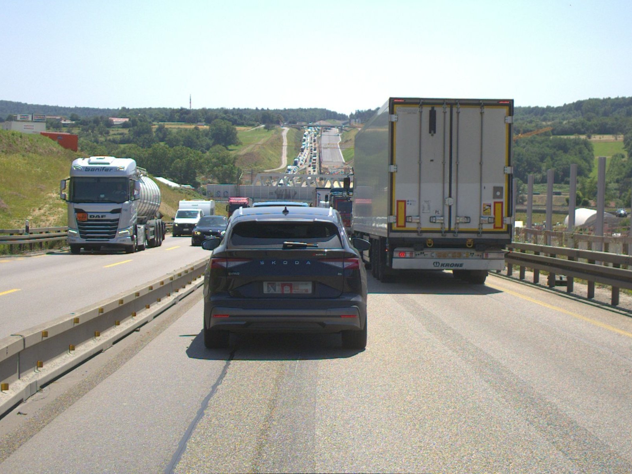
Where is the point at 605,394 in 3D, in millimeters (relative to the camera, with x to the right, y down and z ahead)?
(2541, 1370, 11877)

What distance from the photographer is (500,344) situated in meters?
16.3

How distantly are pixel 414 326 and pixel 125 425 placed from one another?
31.0 feet

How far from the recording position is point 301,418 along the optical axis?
400 inches

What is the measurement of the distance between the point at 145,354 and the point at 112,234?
37371 millimetres

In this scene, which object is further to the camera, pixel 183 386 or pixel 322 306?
pixel 322 306

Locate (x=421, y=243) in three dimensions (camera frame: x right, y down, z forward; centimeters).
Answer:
(217, 12, 2782)

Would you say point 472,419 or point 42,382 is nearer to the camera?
point 472,419

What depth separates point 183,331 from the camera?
1752 cm

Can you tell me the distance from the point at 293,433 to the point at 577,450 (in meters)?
1.95

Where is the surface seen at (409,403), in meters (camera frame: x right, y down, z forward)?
(0.77, 1.36, 11.14)

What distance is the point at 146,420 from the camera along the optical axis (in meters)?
10.1

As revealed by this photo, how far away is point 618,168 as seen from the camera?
47.1 meters

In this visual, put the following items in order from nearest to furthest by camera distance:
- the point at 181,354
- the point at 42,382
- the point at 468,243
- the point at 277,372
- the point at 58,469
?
the point at 58,469, the point at 42,382, the point at 277,372, the point at 181,354, the point at 468,243

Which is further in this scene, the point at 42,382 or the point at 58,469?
the point at 42,382

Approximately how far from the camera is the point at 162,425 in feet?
31.8

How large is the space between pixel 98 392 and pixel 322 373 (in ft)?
8.11

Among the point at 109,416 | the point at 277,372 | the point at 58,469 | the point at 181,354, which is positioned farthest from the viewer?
the point at 181,354

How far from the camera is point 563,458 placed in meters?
8.62

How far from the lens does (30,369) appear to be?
11.1m

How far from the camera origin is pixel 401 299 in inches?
981

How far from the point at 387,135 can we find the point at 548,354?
57.8 ft

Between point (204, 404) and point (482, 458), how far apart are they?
300 cm
